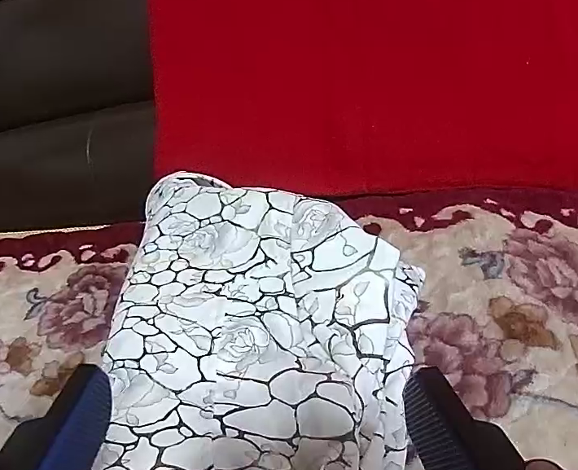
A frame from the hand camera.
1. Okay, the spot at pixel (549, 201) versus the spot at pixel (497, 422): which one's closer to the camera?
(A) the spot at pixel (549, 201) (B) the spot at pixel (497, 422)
B
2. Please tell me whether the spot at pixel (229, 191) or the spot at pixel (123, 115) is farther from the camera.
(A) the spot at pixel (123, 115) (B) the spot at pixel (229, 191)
A
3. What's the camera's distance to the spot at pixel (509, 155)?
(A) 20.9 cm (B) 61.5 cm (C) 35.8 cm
B
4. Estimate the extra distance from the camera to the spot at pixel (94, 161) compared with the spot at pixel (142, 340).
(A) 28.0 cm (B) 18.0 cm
A
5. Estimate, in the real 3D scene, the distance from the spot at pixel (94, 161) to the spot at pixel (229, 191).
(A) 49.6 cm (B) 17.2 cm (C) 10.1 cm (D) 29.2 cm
D
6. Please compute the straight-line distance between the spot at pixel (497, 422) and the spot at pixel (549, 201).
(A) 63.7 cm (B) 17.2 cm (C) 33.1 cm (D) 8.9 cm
C
